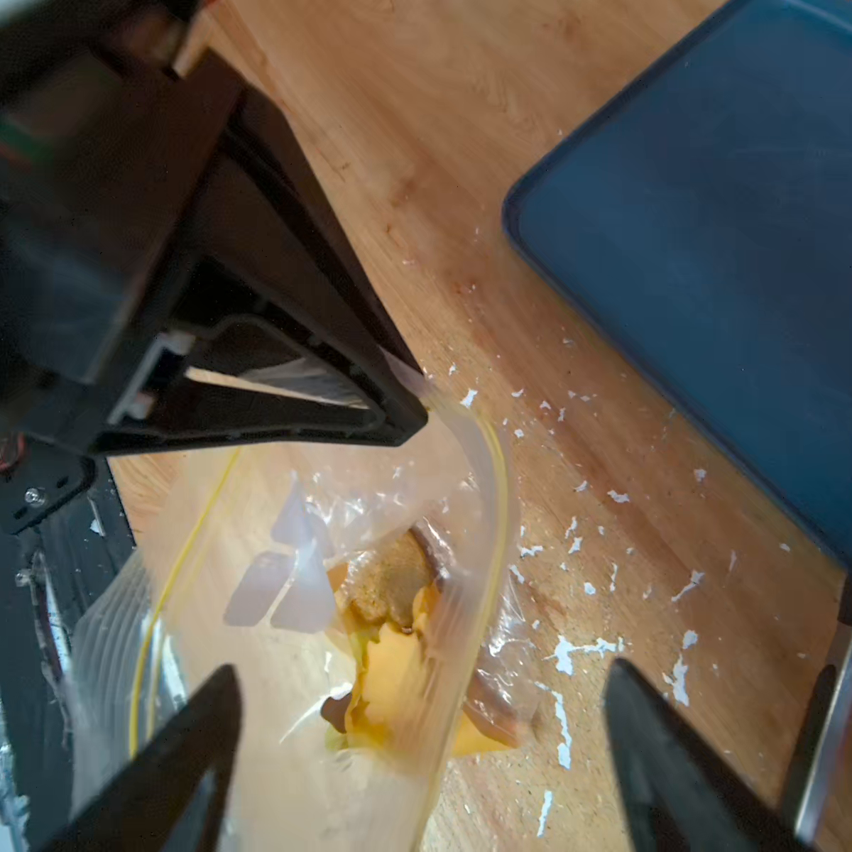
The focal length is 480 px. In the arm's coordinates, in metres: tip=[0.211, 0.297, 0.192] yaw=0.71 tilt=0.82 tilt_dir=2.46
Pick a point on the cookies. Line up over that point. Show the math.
Cookies: pixel (385, 582)
Spot straight below the gripper: (492, 631)
Offset right in the picture ≈ -0.059 m
Offset up in the picture ≈ 0.023 m
Picture right, in the arm's axes = (cos(yaw), sin(yaw)) = (cos(0.71), sin(0.71)) = (0.758, 0.652)
Picture up, in the arm's axes = (-sin(yaw), cos(yaw)) = (-0.652, 0.758)
Move = offset right · picture right + offset up · picture up = -0.059 · (0.758, 0.652) + 0.023 · (-0.652, 0.758) = (-0.060, -0.021) m
Goal = tip + move = (0.211, 0.297) + (-0.060, -0.021) = (0.151, 0.276) m
Length of the move = √((-0.060)² + (-0.021)²) = 0.064 m
Lined up before moving (within 0.02 m)? 0.064 ≥ 0.02, so no
